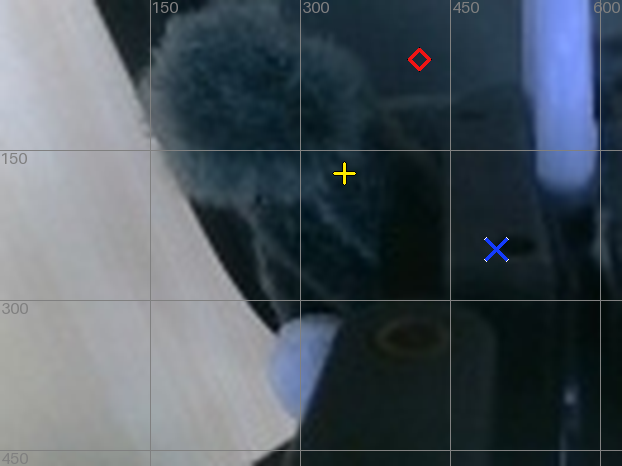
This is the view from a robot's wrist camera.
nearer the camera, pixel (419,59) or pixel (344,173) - pixel (344,173)
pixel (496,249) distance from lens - 8 centimetres
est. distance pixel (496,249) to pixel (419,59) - 20 centimetres
